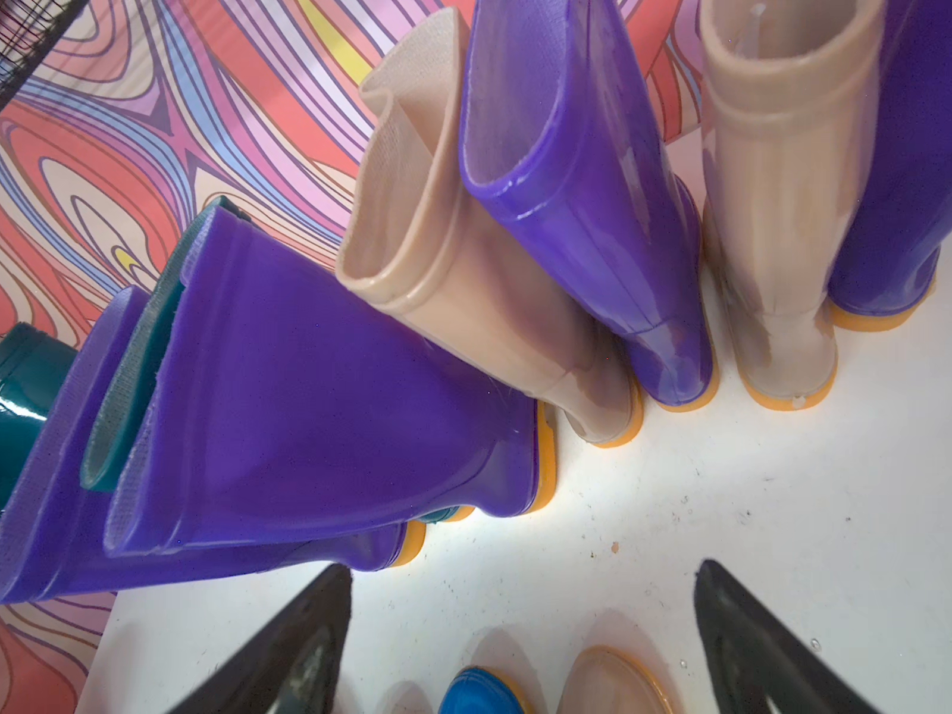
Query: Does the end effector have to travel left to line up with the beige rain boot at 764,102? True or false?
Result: False.
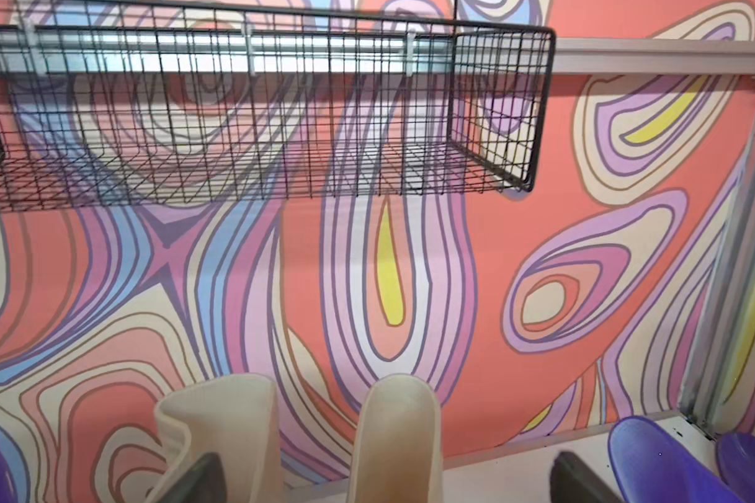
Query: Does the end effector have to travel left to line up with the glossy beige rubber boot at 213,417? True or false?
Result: True.
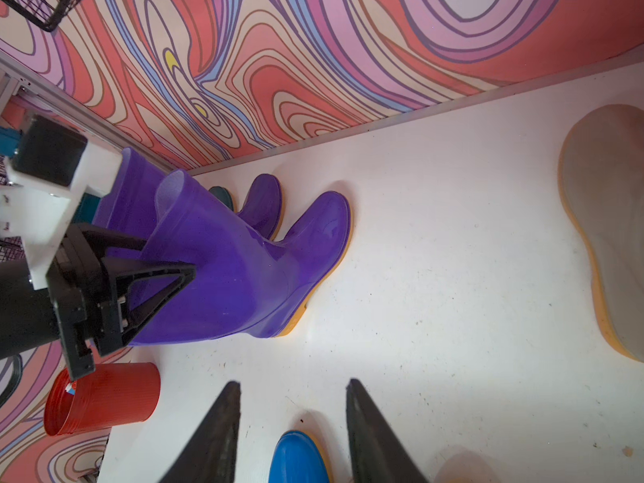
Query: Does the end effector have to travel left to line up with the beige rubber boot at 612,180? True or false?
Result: False.
